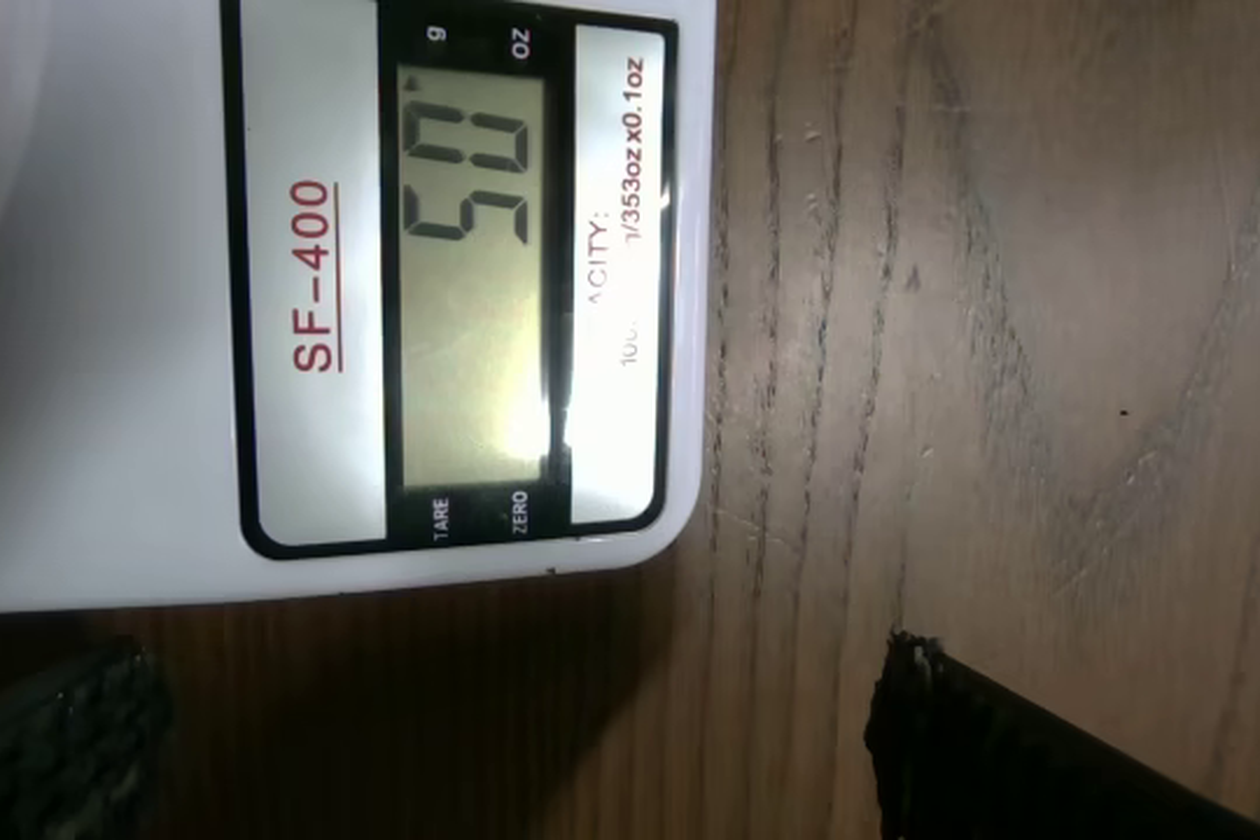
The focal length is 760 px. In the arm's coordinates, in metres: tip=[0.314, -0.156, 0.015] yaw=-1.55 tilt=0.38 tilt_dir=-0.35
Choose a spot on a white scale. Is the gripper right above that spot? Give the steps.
White scale: at (306, 372)
Going straight down, the gripper lands at: (497, 613)
Offset right in the image ≈ -0.025 m
Offset up in the image ≈ 0.040 m
Image right, in the arm's axes = (cos(yaw), sin(yaw)) = (cos(-1.55), sin(-1.55)) = (0.021, -1.000)
Image up, in the arm's axes = (-sin(yaw), cos(yaw)) = (1.000, 0.021)
Move = offset right × image right + offset up × image up = -0.025 × (0.021, -1.000) + 0.040 × (1.000, 0.021) = (0.039, 0.026) m
Goal = tip + move = (0.314, -0.156) + (0.039, 0.026) = (0.353, -0.130) m
Length of the move = √(0.039² + 0.026²) = 0.047 m
Lined up (within 0.02 m)? 0.047 ≥ 0.02, so no
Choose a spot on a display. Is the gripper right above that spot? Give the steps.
Display: at (467, 113)
Going straight down, the gripper lands at: (497, 613)
Offset right in the image ≈ -0.006 m
Offset up in the image ≈ 0.071 m
Image right, in the arm's axes = (cos(yaw), sin(yaw)) = (cos(-1.55), sin(-1.55)) = (0.021, -1.000)
Image up, in the arm's axes = (-sin(yaw), cos(yaw)) = (1.000, 0.021)
Move = offset right × image right + offset up × image up = -0.006 × (0.021, -1.000) + 0.071 × (1.000, 0.021) = (0.071, 0.007) m
Goal = tip + move = (0.314, -0.156) + (0.071, 0.007) = (0.385, -0.149) m
Length of the move = √(0.071² + 0.007²) = 0.071 m
Lined up (within 0.02 m)? 0.071 ≥ 0.02, so no
